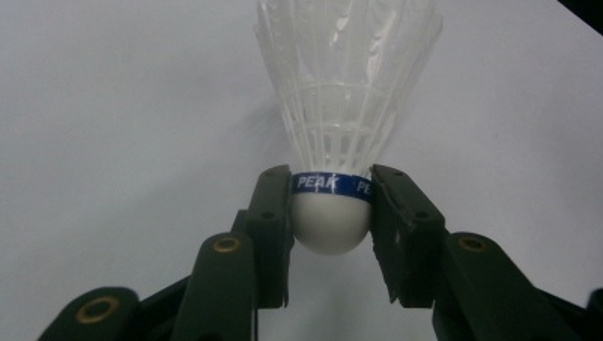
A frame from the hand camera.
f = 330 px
| farther-by the spot at pixel <503, 104> vs the spot at pixel <137, 283> | 10 centimetres |
| camera distance difference the spot at pixel <122, 72> vs the spot at pixel <325, 108> | 6 centimetres |
| the shuttlecock @ <334, 218> z-depth | 8 centimetres |
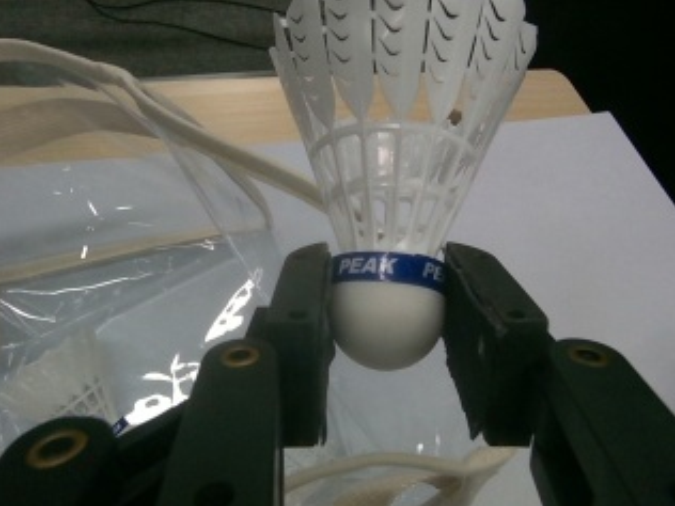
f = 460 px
| farther-by the spot at pixel <240, 48> vs the spot at pixel <280, 180> | 124 centimetres |
| camera distance difference the spot at pixel <206, 69> vs the bag @ <82, 287> | 103 centimetres |
| the spot at pixel <381, 421> z-depth | 35 centimetres |
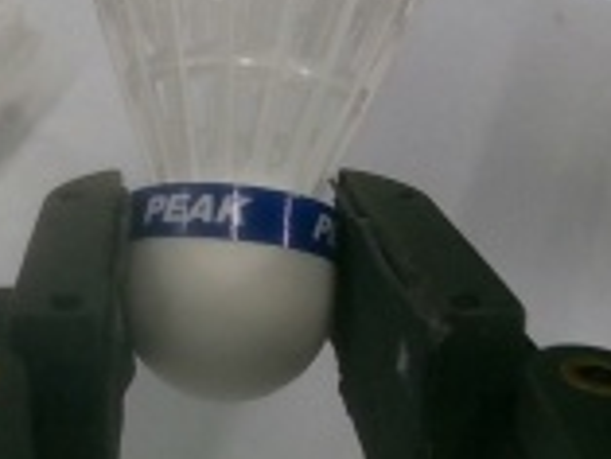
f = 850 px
| camera distance difference the spot at pixel <289, 402> vs the spot at pixel <95, 453> | 16 centimetres |
| the shuttlecock @ <258, 52> z-depth | 8 centimetres |
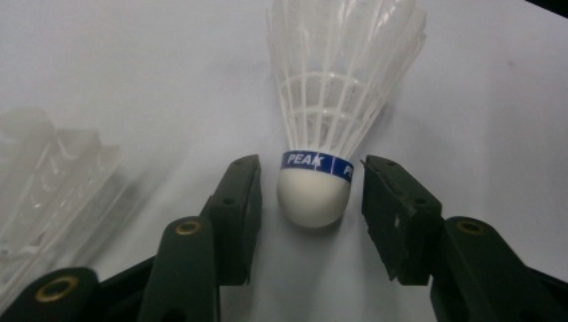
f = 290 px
| camera distance difference the spot at pixel <409, 145> vs the spot at pixel <379, 32> | 5 centimetres |
| the white shuttlecock @ <339, 101> z-depth | 10 centimetres |
